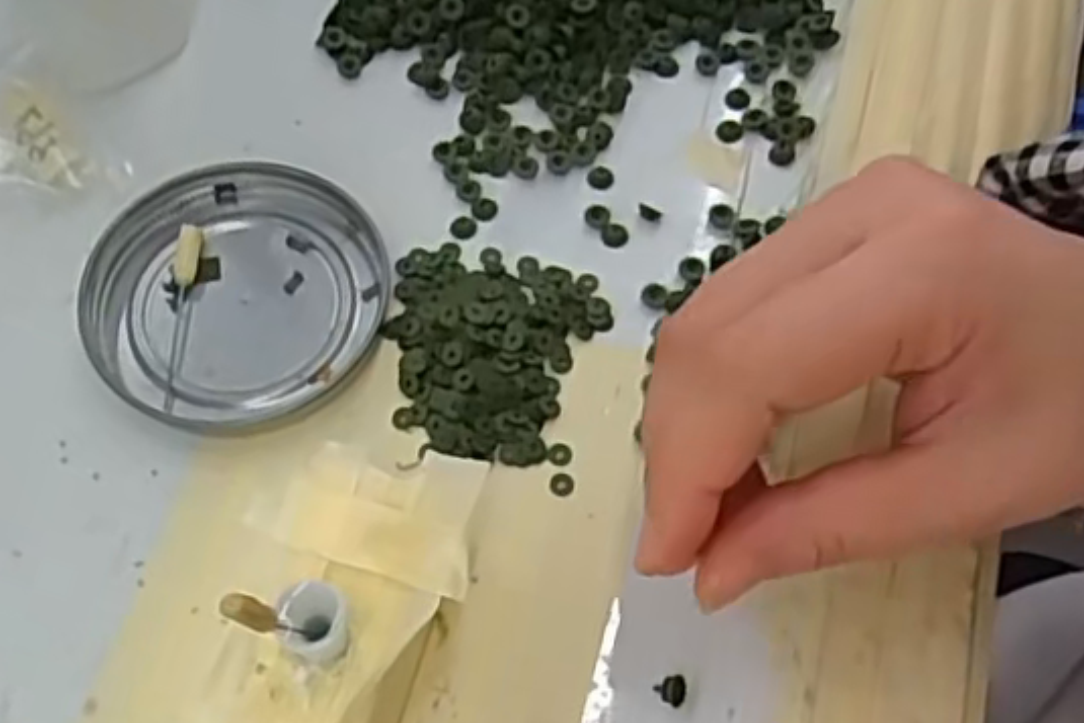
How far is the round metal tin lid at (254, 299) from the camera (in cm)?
30.1
